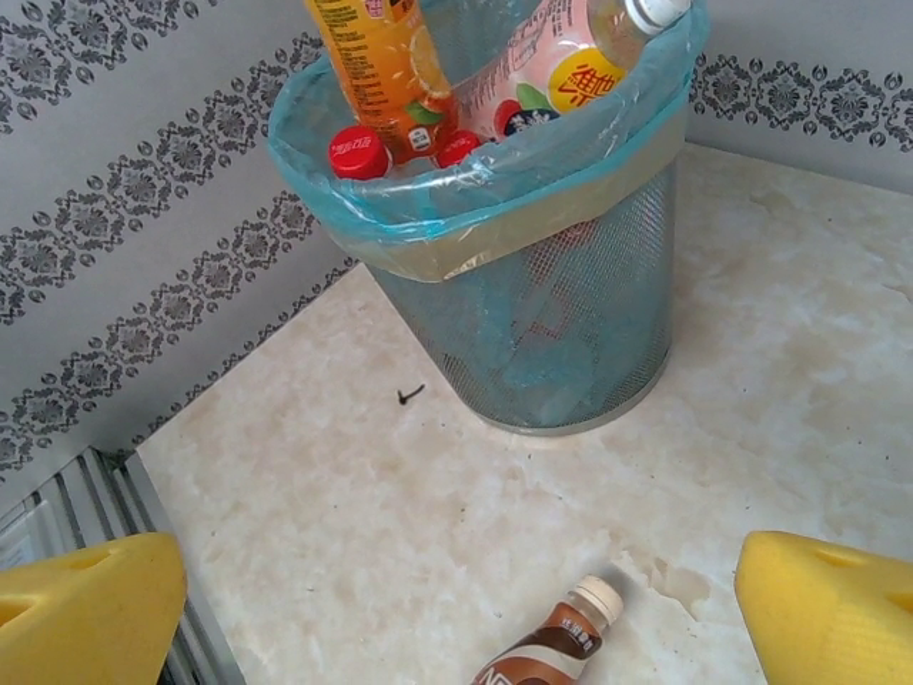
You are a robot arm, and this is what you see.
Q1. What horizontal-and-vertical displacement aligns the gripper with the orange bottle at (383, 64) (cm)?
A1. left 3.8 cm, then up 7.9 cm

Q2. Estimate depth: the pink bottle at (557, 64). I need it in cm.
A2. 30.2 cm

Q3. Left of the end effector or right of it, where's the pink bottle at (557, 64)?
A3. right

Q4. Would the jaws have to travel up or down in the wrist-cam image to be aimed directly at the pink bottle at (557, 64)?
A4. up

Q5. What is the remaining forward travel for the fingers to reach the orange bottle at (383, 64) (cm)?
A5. 25.9 cm

